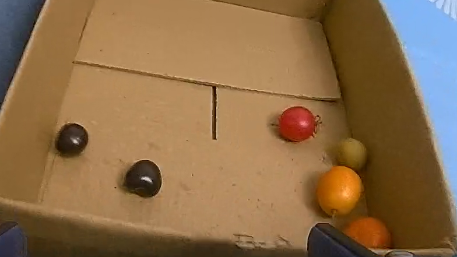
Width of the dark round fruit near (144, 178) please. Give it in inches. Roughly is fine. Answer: roughly 1 inch
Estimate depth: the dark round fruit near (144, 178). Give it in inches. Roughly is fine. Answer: The depth is 12 inches.
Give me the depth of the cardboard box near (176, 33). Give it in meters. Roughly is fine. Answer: The camera is 0.44 meters from the cardboard box near (176, 33).
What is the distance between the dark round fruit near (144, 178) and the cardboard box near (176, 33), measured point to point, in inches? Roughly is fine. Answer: Roughly 7 inches in a straight line.
